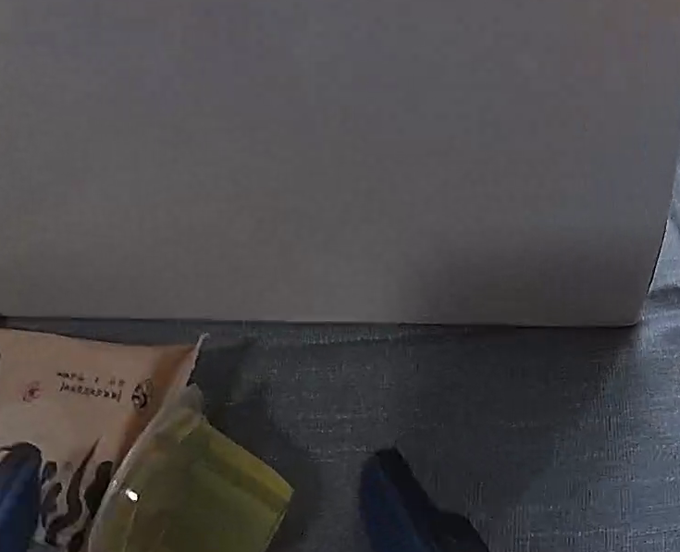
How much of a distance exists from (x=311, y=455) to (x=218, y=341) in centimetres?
4.7

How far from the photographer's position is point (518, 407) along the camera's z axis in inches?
5.09

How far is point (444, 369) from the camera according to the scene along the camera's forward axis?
0.140 m

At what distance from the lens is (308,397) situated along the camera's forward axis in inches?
5.68

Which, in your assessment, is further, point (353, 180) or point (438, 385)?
point (438, 385)

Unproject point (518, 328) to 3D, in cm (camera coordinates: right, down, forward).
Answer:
(4.7, 1.3, 14.2)

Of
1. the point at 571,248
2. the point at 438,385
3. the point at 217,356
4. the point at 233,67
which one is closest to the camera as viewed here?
the point at 233,67

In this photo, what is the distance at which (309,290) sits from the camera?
5.71 inches

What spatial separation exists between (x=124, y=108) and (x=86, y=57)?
0.013 meters

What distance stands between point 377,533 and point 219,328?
0.083 m

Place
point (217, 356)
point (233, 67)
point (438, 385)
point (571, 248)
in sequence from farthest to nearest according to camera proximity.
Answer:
point (217, 356), point (438, 385), point (571, 248), point (233, 67)

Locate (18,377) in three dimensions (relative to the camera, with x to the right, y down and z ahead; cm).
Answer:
(-9.1, 2.9, 14.2)

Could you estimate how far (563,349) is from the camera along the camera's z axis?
0.445 ft

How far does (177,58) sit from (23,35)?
3.2 centimetres

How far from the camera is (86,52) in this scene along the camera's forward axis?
9.3 centimetres

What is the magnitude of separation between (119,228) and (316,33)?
0.077 meters

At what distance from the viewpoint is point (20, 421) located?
0.434 feet

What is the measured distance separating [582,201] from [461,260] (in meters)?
0.032

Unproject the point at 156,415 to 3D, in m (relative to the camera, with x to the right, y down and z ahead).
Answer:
(-0.040, 0.031, 0.120)

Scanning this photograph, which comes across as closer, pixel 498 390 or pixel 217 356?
pixel 498 390

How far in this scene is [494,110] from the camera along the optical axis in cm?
9.4

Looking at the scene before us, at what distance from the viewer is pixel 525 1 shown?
77 millimetres

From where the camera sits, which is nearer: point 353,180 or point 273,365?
point 353,180
